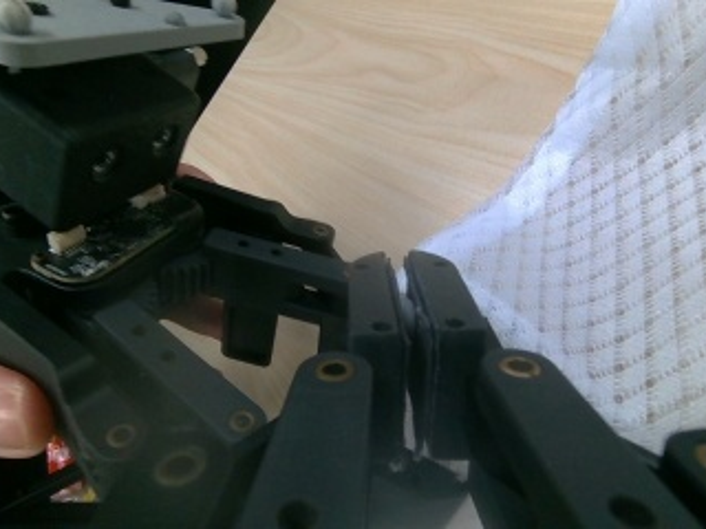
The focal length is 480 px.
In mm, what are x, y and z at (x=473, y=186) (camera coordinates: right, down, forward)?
(47, -31, 189)

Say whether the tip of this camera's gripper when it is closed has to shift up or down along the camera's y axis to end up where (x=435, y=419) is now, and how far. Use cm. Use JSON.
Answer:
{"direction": "down", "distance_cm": 2.3}

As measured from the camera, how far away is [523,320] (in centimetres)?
15.3

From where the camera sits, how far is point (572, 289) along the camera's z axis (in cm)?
14.6

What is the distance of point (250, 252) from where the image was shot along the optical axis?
132 mm

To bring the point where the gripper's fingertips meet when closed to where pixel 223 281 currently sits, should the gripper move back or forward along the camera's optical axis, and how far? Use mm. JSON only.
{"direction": "forward", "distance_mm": 25}

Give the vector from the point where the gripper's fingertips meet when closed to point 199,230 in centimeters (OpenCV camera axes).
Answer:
(-4.9, -1.5, 1.3)

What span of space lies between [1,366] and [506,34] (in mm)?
213

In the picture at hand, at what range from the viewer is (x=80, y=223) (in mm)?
95

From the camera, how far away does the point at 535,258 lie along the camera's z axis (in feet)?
0.52

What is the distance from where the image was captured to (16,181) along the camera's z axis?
0.09 meters

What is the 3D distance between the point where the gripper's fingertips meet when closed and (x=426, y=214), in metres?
0.09

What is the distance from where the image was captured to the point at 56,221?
8.9 centimetres

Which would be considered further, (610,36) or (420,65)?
(420,65)

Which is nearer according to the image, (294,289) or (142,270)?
(142,270)

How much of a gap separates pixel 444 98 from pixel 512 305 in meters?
0.11

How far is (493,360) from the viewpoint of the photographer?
0.08m

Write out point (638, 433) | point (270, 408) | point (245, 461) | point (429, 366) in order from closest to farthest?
point (245, 461) → point (429, 366) → point (638, 433) → point (270, 408)

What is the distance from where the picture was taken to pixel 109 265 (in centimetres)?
9.4

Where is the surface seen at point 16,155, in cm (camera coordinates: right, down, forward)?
(-5.8, -1.9, 8.3)

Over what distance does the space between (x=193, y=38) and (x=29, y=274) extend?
54 millimetres

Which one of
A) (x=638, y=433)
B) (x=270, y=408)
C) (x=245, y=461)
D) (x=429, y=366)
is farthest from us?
(x=270, y=408)

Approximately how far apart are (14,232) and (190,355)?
50mm

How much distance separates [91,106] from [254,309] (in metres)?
0.08

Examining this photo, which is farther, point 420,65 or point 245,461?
point 420,65

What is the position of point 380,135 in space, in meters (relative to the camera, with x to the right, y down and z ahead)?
(0.014, -0.063, 0.235)

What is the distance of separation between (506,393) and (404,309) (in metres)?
0.03
